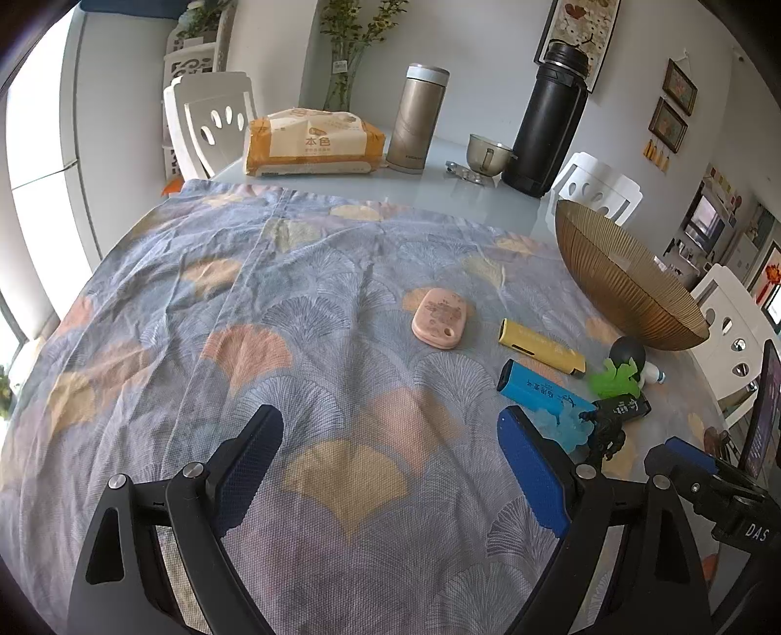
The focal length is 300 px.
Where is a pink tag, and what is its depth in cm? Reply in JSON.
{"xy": [443, 318], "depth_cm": 20.2}
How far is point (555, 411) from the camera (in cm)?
16.6
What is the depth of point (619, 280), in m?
0.210
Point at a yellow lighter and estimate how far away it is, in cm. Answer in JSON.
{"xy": [540, 346], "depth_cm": 20.5}
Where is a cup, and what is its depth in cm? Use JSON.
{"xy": [488, 152], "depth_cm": 53.9}
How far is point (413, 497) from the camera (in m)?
0.125
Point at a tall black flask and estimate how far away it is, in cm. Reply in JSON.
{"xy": [547, 122], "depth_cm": 45.3}
